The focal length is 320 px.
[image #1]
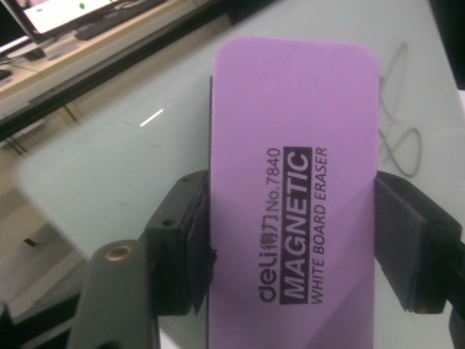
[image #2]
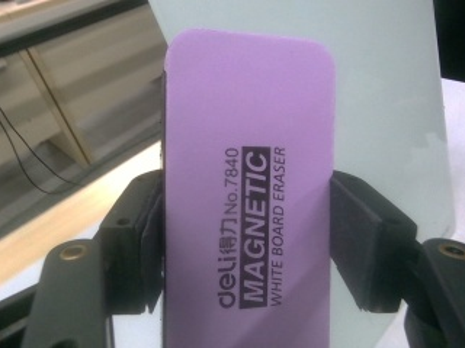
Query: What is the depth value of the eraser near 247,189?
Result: approx. 0.081m
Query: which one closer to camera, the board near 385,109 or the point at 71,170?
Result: the board near 385,109
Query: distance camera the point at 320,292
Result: approx. 0.085m
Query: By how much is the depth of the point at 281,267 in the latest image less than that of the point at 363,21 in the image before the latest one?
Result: 0.071m
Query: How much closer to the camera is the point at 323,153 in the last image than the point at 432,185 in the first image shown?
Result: 0.096m
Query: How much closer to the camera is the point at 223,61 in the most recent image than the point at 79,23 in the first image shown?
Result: 1.487m
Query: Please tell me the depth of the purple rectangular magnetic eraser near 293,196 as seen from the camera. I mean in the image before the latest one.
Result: approx. 0.083m
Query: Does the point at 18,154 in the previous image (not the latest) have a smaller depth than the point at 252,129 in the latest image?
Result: no
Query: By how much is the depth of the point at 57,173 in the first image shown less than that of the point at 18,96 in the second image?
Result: 1.099m
